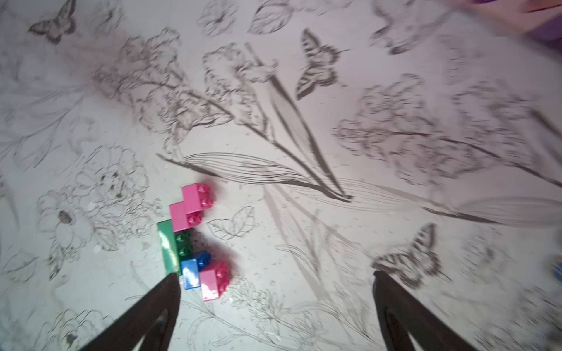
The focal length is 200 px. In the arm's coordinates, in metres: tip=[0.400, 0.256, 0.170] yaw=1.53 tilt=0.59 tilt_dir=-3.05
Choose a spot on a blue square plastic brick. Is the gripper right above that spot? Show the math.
Blue square plastic brick: at (190, 269)
Spot straight below the gripper: (288, 229)
Error right in the image ≈ -0.113 m
Error up in the image ≈ -0.042 m
Image right, in the arm's axes = (cos(yaw), sin(yaw)) = (cos(1.53), sin(1.53)) = (0.041, 0.999)
Image up, in the arm's axes = (-sin(yaw), cos(yaw)) = (-0.999, 0.041)
Move = error right × image right + error up × image up = -0.113 × (0.041, 0.999) + (-0.042) × (-0.999, 0.041) = (0.037, -0.115) m
Target = tip + move = (0.400, 0.256) + (0.037, -0.115) = (0.437, 0.141) m
Distance to move = √(0.037² + (-0.115)²) = 0.121 m
Lined up (within 0.02 m)? 0.121 ≥ 0.02, so no
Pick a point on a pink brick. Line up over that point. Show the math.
Pink brick: at (213, 274)
Spot straight below the gripper: (288, 229)
Error right in the image ≈ -0.085 m
Error up in the image ≈ -0.046 m
Image right, in the arm's axes = (cos(yaw), sin(yaw)) = (cos(1.53), sin(1.53)) = (0.041, 0.999)
Image up, in the arm's axes = (-sin(yaw), cos(yaw)) = (-0.999, 0.041)
Move = error right × image right + error up × image up = -0.085 × (0.041, 0.999) + (-0.046) × (-0.999, 0.041) = (0.042, -0.087) m
Target = tip + move = (0.400, 0.256) + (0.042, -0.087) = (0.442, 0.169) m
Distance to move = √(0.042² + (-0.087)²) = 0.097 m
Already lined up (within 0.02 m)? 0.097 ≥ 0.02, so no
